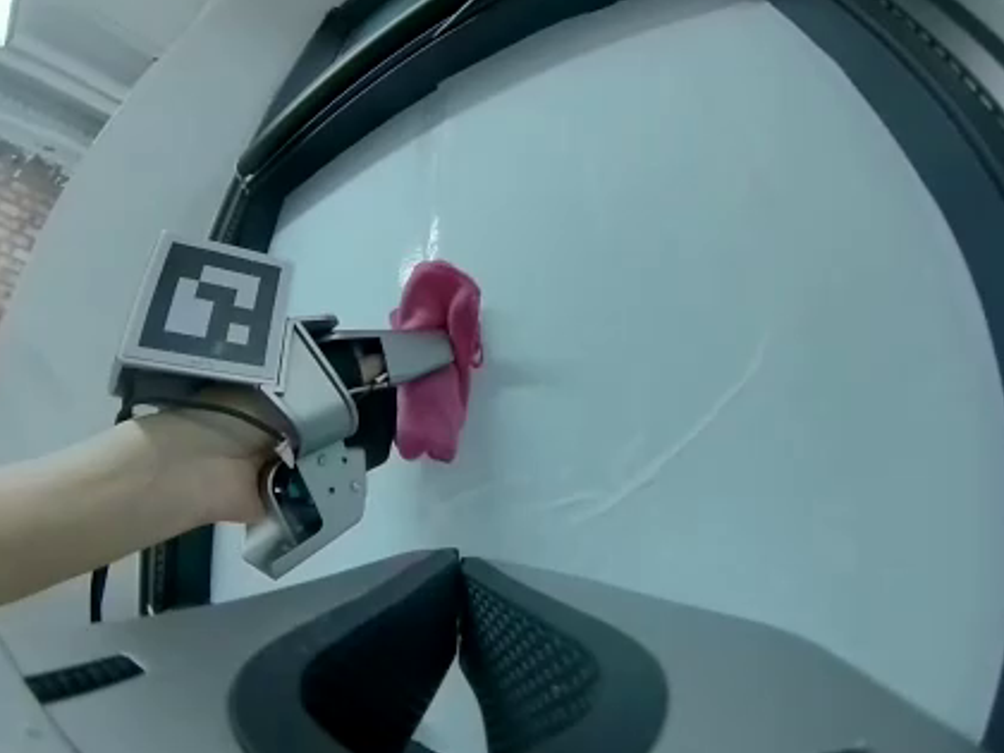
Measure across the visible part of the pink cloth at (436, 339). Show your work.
Physical size ≈ 13.7 cm
Opposite edges: (433, 261), (441, 459)
Apparent size = √((441 − 433)² + (459 − 261)²) = 198 px
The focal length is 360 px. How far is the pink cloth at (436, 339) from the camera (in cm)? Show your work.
Depth = focal length × physical size ÷ apparent size = 360 × 13.7 ÷ 198 = 24.9 cm
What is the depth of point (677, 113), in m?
0.226
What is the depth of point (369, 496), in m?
0.300
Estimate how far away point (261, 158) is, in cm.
54.3
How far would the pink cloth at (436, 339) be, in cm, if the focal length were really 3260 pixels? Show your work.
Depth = focal length × physical size ÷ apparent size = 3260 × 13.7 ÷ 198 = 225.6 cm
